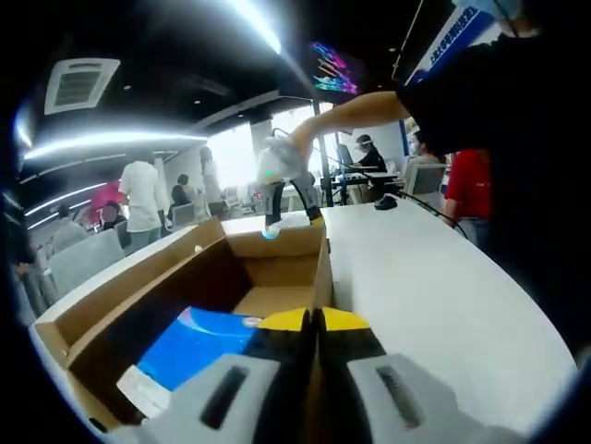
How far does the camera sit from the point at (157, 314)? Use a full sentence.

In this image, the depth of the point at (157, 314) is roughly 140 mm.

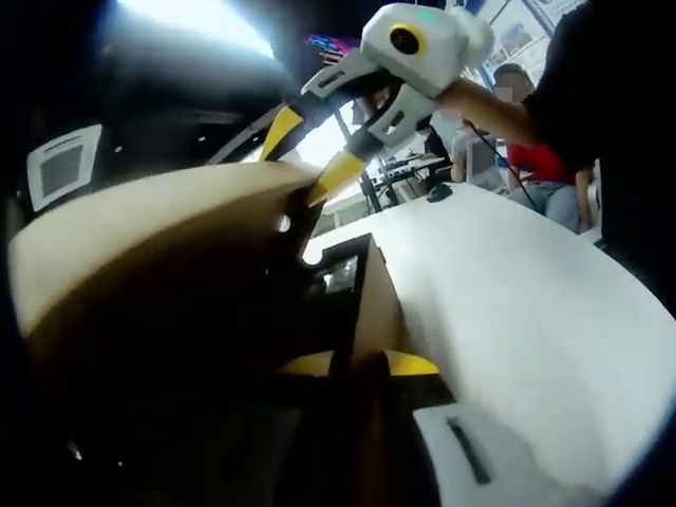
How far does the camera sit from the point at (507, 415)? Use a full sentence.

In this image, the depth of the point at (507, 415) is roughly 88 mm.

